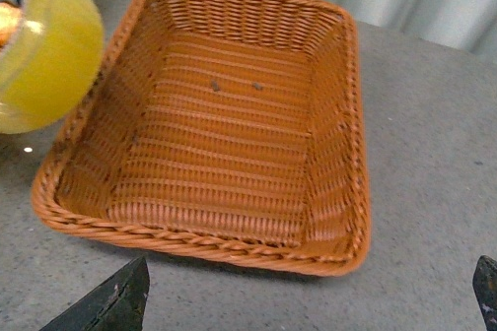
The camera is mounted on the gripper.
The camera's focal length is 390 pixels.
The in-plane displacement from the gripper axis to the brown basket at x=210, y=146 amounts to 7 centimeters left and 9 centimeters down.
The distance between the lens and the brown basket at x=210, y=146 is 38 centimeters.
